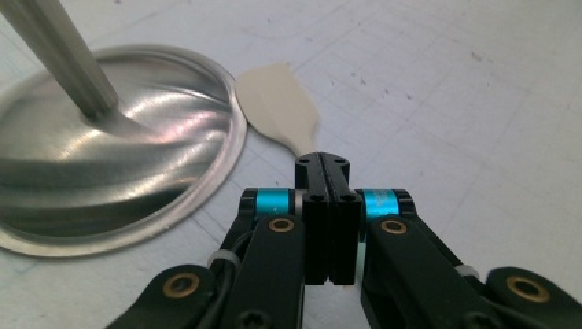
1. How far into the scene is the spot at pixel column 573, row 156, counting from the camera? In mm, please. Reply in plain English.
From the viewpoint of this photo, the spot at pixel column 573, row 156 is 167 mm away.
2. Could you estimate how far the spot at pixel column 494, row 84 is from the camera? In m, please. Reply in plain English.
From the lens, the spot at pixel column 494, row 84 is about 0.200 m away.
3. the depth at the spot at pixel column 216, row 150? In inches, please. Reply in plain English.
The depth of the spot at pixel column 216, row 150 is 6.3 in.
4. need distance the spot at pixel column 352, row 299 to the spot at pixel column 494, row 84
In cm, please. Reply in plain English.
Straight-line distance, the spot at pixel column 352, row 299 to the spot at pixel column 494, row 84: 17.5 cm.
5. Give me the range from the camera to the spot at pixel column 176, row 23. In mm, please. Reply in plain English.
The spot at pixel column 176, row 23 is at a depth of 228 mm.
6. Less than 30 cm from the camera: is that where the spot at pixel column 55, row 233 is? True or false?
True
